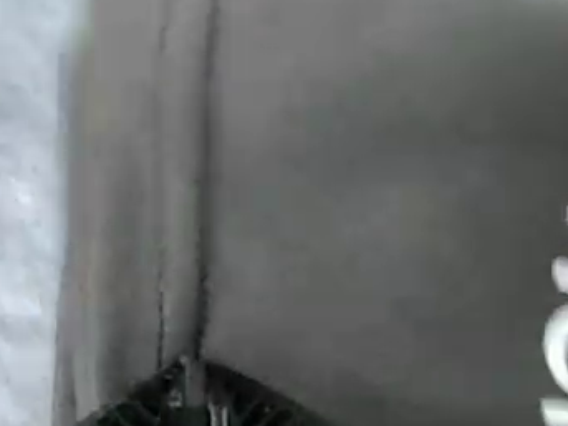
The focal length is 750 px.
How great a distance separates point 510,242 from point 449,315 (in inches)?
0.50

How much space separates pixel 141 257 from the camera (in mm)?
110

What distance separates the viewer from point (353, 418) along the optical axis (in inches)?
4.35

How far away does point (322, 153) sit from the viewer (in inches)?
4.15

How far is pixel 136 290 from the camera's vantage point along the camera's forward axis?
4.35 inches

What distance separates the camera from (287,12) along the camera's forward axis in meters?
0.10

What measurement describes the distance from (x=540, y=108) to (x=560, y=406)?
40mm

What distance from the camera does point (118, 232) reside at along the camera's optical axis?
10.9 centimetres

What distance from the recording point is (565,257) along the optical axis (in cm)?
10.2

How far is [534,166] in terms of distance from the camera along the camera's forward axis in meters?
0.10

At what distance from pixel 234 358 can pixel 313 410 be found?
0.01 m

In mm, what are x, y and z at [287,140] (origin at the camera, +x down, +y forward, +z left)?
(-10, 106, 0)

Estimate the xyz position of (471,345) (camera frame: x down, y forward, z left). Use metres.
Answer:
(0.018, 0.105, -0.026)

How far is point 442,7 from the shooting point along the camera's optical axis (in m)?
0.10

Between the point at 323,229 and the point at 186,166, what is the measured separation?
0.071ft

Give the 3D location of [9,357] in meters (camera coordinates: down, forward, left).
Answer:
(0.023, 0.116, 0.043)

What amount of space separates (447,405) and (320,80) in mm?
49
